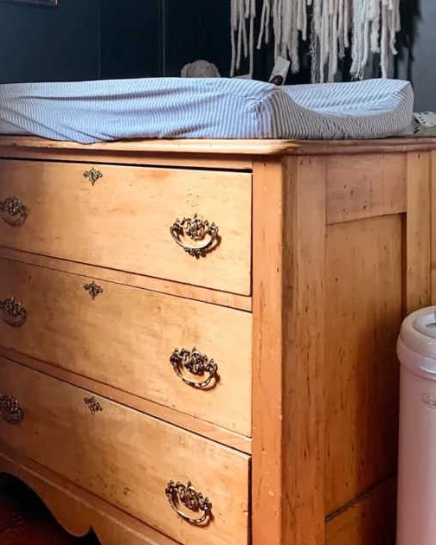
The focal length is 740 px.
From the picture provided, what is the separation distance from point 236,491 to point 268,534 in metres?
0.08

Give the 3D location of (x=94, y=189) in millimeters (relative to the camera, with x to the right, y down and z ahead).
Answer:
(-231, -157, 1376)

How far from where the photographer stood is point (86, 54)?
6.49ft

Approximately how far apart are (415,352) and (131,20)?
1325 millimetres

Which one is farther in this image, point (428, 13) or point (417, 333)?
point (428, 13)

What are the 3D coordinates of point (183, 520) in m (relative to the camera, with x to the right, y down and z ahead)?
(-0.06, 0.41, 1.28)

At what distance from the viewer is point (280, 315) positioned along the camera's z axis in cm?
107

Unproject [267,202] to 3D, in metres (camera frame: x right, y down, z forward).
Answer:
(0.07, -0.10, 1.06)

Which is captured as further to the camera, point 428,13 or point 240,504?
point 428,13

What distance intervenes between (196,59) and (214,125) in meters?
1.01

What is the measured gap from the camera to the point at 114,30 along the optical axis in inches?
78.7

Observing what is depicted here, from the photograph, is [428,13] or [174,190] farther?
[428,13]

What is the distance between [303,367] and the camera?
43.5 inches

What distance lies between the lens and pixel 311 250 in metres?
1.09

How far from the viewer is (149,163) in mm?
1260

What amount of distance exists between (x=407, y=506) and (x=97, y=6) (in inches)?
58.9

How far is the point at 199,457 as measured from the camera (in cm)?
124

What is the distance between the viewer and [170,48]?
6.64ft

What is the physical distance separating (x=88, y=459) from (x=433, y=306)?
721 millimetres

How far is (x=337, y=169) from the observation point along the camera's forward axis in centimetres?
112

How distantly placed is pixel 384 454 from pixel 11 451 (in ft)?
2.73
